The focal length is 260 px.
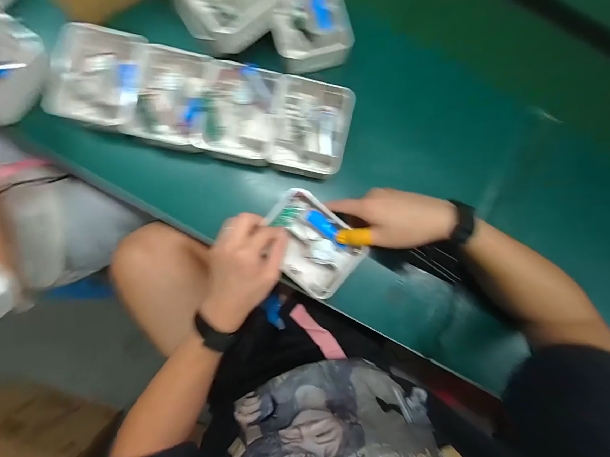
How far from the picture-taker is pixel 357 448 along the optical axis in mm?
291

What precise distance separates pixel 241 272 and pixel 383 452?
9.52 inches

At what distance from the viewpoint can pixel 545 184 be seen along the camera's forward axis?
33.9 cm

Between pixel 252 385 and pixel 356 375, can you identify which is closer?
pixel 356 375

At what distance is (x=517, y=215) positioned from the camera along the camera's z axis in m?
0.429

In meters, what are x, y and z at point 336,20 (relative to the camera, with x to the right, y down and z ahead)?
(0.045, -0.299, 0.376)

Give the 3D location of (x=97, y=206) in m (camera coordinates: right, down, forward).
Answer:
(-0.428, -0.046, 0.540)

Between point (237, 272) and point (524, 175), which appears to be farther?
point (524, 175)

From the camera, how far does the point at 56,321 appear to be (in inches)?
40.96

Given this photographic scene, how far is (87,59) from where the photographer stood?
344 millimetres

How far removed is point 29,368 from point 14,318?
199 millimetres

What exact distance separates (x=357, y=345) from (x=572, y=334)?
11.19 inches

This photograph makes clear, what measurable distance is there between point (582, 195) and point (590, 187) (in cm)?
1.8

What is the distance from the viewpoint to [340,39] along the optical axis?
37.8 centimetres

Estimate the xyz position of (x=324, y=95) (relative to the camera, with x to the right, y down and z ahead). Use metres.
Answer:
(0.027, -0.190, 0.371)

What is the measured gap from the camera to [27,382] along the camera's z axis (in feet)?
3.151

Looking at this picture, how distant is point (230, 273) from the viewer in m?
0.309

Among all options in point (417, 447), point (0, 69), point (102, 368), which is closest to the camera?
point (417, 447)

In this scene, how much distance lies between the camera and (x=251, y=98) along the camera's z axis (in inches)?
14.19

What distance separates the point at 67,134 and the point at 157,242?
7.78 inches

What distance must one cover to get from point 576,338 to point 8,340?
1532mm

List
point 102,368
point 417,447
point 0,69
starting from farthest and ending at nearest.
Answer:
point 102,368 > point 0,69 > point 417,447

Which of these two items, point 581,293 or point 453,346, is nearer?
point 581,293
